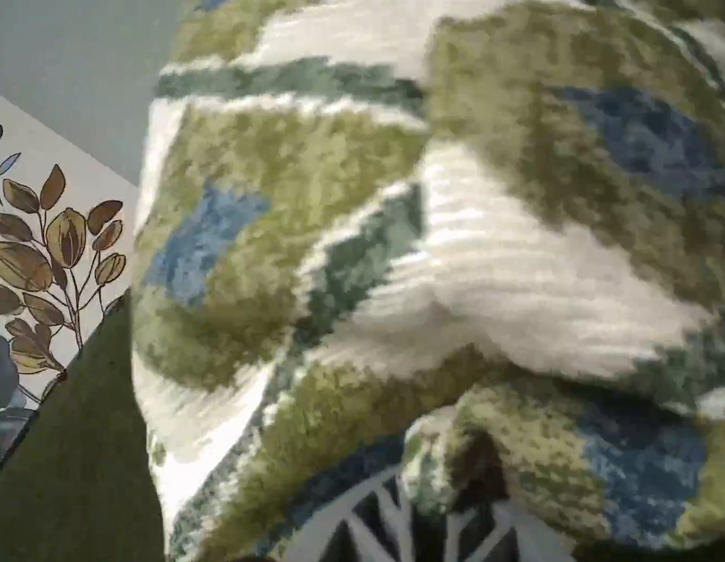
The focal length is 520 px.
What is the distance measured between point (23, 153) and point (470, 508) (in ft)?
3.94

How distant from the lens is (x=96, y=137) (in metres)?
1.11

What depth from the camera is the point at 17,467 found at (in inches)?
22.46

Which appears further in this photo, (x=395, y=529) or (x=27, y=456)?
(x=27, y=456)

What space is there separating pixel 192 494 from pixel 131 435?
19.80 inches

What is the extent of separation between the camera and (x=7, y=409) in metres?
0.88

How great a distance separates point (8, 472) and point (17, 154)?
703 millimetres

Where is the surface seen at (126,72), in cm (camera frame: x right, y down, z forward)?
(-52.7, -46.5, 117.3)

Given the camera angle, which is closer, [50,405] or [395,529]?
[395,529]

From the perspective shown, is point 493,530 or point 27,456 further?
point 27,456

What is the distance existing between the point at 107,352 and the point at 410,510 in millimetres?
625

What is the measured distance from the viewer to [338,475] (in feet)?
0.37

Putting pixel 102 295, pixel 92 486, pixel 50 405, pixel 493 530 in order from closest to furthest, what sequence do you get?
1. pixel 493 530
2. pixel 92 486
3. pixel 50 405
4. pixel 102 295

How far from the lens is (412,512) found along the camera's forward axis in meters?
0.10

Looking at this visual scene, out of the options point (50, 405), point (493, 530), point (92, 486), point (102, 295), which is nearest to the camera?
point (493, 530)

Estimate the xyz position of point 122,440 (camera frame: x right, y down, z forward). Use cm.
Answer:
(-26.5, 17.0, 56.0)

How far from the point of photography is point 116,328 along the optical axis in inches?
25.63

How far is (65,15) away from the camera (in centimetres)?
118.3

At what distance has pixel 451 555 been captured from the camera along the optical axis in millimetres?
82

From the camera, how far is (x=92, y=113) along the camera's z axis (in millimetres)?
1122

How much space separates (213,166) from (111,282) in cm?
98.5

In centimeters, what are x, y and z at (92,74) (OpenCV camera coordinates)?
(-59.6, -45.7, 115.1)

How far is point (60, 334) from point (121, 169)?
14.20 inches
